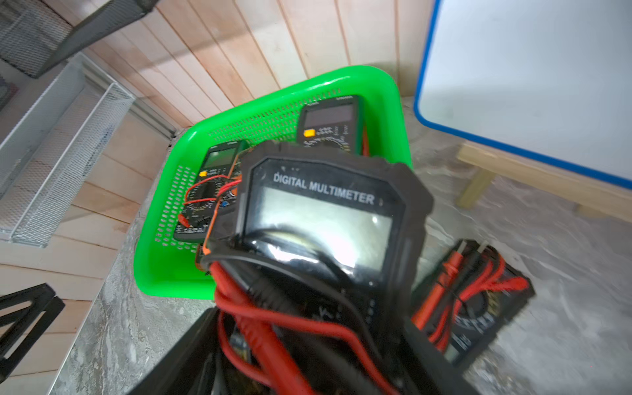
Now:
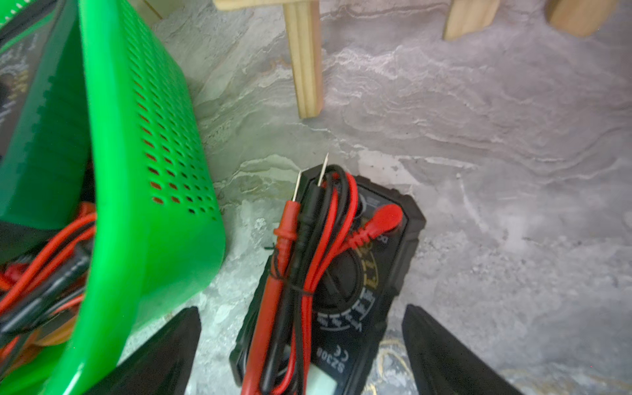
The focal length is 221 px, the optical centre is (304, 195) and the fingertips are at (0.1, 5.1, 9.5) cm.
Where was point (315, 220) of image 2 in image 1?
[474, 269]
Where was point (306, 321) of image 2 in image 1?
[455, 313]
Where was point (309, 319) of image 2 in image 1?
[456, 314]
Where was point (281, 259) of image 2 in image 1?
[449, 278]
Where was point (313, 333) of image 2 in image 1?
[453, 320]
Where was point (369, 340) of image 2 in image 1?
[485, 339]
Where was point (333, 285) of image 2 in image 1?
[470, 304]
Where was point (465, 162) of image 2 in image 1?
[568, 275]
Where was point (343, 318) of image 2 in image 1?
[470, 323]
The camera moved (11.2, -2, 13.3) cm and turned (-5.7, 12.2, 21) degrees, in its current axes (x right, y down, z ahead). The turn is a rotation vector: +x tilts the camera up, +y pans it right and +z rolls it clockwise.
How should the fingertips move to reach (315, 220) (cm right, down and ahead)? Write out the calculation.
Match in image 1: (474, 269)
Lens distortion: small
Corrected for the turn = (474, 269) rotated by (5.7, -12.2, -21) degrees = (417, 190)
Disparity in x = 417 − 315 = 102 px
Pixels from centre = 417 − 304 = 113 px
Depth = (focal length × move right − pixels from centre × move ahead) ÷ disparity = (221 × 11.2 − 113 × 13.3) ÷ 102 = (2475.2 − 1502.9) ÷ 102 = 972.3 ÷ 102 = 9.5 cm
Right of the camera = (x − centre x) × depth ÷ focal length = (315 − 304) × 9.5 ÷ 221 = 0.5 cm
Down from the camera = (y − centre y) × depth ÷ focal length = (220 − 195) × 9.5 ÷ 221 = 1.1 cm
Offset = (right, down, depth) − fingertips = (0.5, 1.1, 9.5) − (0.1, 5.1, 9.5) = (0.4, -4.0, 0.0) cm
Between the fingers? no
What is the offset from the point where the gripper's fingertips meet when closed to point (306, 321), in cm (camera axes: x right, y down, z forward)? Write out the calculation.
Match in image 1: (455, 313)
Lens distortion: small
Corrected for the turn = (455, 313) rotated by (5.7, -12.2, -21) degrees = (414, 230)
Disparity in x = 414 − 306 = 108 px
Pixels from centre = 414 − 304 = 110 px
Depth = (focal length × move right − pixels from centre × move ahead) ÷ disparity = (221 × 11.2 − 110 × 13.3) ÷ 108 = (2475.2 − 1463) ÷ 108 = 1012.2 ÷ 108 = 9.4 cm
Right of the camera ≈ 0.1 cm
Down from the camera ≈ 5.0 cm
Offset = (right, down, depth) − fingertips = (0.1, 5.0, 9.4) − (0.1, 5.1, 9.5) = (0.0, -0.1, -0.1) cm
Between the fingers? yes
